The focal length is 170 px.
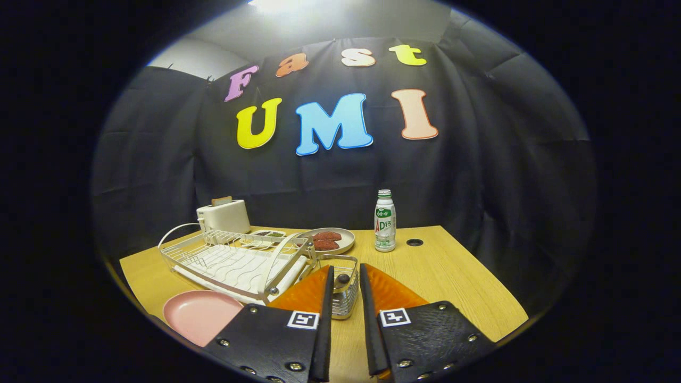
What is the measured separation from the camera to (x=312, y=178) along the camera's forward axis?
73.4cm

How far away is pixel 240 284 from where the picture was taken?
0.956ft

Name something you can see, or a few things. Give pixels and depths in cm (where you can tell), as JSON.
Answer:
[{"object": "round dish", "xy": [346, 242]}, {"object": "wire basket", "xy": [346, 290]}, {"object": "pink plate", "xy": [199, 316]}, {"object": "wooden table", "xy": [452, 276], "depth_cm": 27.7}, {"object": "small bottle", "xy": [384, 221], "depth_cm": 45.0}, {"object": "dish rack", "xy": [234, 263], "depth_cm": 38.2}]

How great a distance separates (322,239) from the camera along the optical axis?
21.89 inches

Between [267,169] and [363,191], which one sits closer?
[363,191]

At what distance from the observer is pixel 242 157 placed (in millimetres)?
802

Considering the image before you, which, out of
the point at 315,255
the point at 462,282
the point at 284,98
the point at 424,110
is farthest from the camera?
the point at 284,98

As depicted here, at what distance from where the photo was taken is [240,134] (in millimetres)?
793

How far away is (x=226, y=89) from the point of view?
0.783 m

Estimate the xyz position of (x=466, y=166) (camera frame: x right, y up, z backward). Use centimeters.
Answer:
(52.7, 15.8, -61.4)

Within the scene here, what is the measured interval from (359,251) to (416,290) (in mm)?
244

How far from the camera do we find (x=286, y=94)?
0.723m

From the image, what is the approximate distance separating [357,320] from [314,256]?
240 mm

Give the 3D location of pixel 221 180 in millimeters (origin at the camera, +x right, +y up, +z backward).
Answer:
(-730, 121, -840)

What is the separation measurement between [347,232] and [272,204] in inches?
16.53

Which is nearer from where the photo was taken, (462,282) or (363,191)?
(462,282)

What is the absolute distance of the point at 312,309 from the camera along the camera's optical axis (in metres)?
0.076

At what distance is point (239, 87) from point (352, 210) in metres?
1.183
